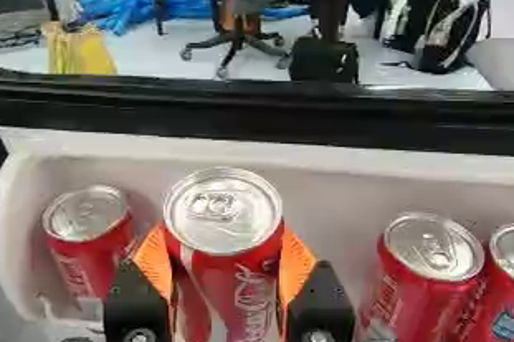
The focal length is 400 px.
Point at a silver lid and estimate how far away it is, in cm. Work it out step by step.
Pixel: (220, 209)
Opposite edges: (164, 210), (281, 210)
Span in pixels = 281 - 164 = 117 px
True span: about 5.2 cm
Distance = focal length * true span / span in pixels = 400 * 5.2 / 117 = 17.8 cm
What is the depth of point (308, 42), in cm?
203.3
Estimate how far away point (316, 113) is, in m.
0.23
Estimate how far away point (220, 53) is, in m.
2.59
